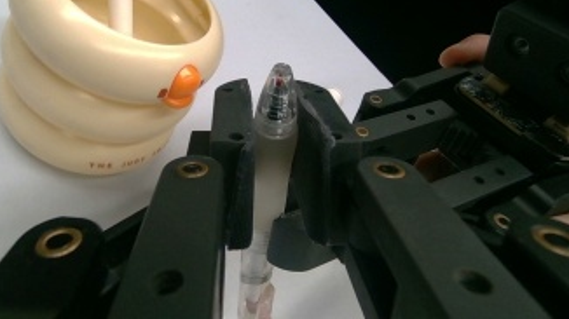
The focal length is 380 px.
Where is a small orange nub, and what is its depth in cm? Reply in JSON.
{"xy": [185, 82], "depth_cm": 16.8}
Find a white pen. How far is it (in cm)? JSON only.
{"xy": [276, 126], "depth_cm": 9.6}
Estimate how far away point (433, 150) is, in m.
0.170
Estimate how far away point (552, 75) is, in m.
0.126
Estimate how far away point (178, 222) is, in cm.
6.2
